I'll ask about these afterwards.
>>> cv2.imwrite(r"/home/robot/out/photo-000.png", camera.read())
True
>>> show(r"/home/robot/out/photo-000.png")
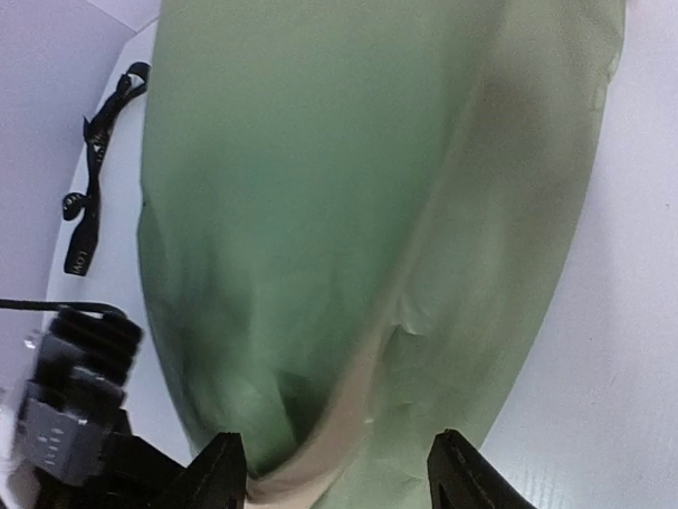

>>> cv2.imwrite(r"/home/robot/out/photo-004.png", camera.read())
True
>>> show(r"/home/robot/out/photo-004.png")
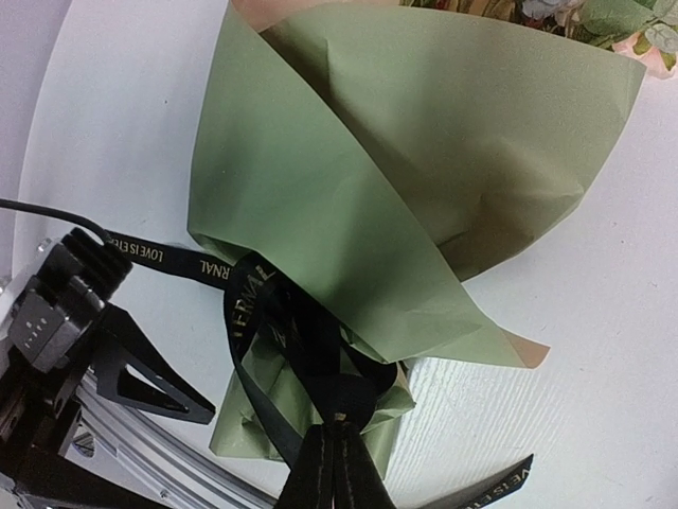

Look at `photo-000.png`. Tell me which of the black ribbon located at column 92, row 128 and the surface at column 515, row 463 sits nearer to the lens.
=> the surface at column 515, row 463
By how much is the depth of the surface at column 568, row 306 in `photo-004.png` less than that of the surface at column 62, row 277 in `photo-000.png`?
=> 272 mm
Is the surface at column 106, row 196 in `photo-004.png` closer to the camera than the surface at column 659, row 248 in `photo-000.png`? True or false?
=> false
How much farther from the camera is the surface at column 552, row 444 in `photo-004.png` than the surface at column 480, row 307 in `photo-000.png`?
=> 35 mm
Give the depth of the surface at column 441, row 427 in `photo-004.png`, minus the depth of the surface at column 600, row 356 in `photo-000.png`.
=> 98 mm
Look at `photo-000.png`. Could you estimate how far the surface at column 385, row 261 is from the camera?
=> 200 mm
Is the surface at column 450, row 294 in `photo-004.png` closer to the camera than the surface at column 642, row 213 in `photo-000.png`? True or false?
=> true
